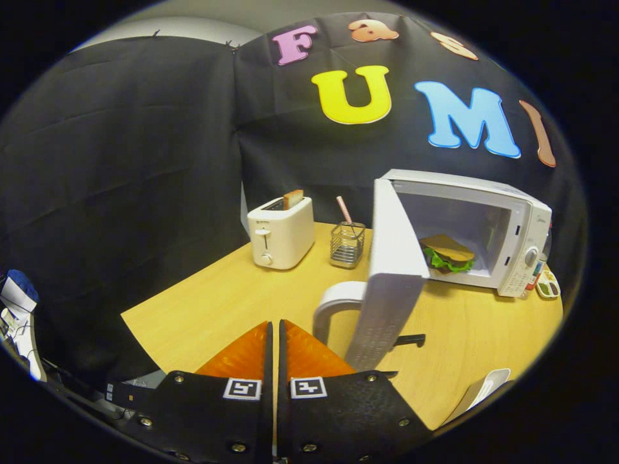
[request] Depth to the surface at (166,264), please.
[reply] That's 68.4 centimetres.
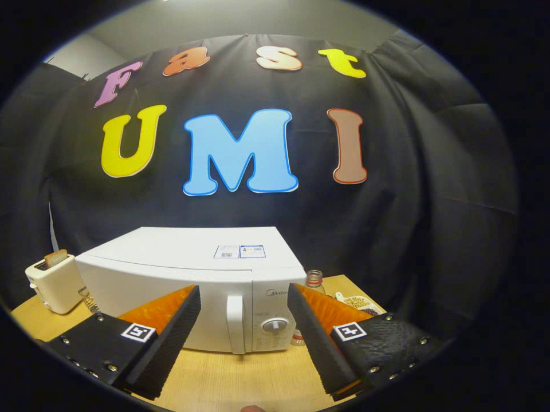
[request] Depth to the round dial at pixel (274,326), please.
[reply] That's 21.1 centimetres.
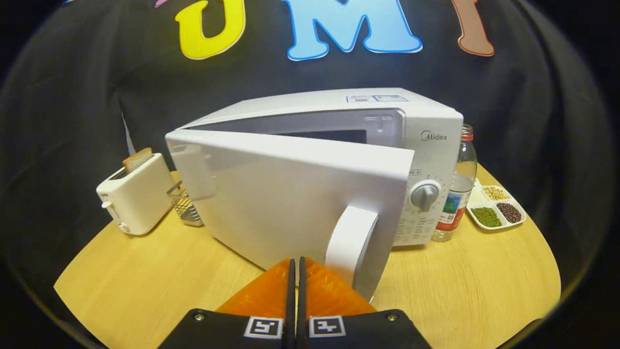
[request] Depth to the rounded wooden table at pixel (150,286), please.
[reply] That's 26.5 centimetres.
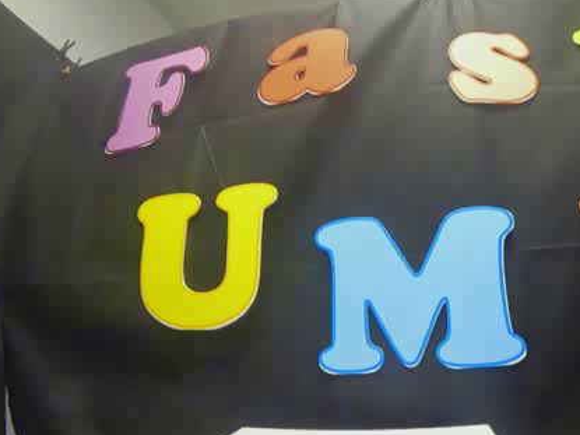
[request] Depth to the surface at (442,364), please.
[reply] That's 68.2 centimetres.
